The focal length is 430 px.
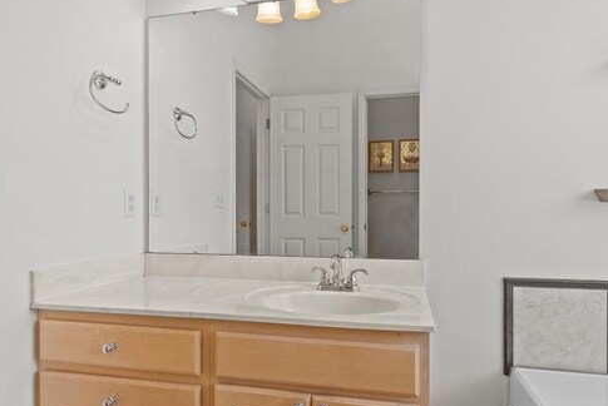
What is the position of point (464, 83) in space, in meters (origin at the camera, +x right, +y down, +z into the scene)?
(0.60, -0.45, 1.61)

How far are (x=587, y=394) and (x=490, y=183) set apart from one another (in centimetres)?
75

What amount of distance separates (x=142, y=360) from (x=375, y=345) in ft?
2.23

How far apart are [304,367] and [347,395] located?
134 millimetres

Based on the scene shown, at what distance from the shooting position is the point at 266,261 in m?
1.77

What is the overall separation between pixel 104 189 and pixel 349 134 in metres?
0.98

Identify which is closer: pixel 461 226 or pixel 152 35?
pixel 461 226

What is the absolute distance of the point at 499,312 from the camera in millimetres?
1567

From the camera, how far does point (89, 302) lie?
132cm

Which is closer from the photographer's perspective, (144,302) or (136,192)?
(144,302)

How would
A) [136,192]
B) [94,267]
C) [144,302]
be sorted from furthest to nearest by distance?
[136,192] → [94,267] → [144,302]

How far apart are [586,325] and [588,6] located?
1.12m

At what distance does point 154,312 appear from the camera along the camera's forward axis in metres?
1.24

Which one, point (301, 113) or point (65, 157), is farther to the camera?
point (301, 113)

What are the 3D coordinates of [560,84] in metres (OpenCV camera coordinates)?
(0.92, -0.42, 1.52)

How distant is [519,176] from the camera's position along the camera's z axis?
1.55 meters

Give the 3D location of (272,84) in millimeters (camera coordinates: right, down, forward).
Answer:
(-131, -497, 1807)

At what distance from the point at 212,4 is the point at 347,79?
704 millimetres

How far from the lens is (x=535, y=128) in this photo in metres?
1.54

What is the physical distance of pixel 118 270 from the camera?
1714 mm

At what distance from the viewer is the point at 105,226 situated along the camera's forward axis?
1.66 m

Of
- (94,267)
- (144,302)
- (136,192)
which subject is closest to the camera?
(144,302)

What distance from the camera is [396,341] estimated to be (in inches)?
42.8
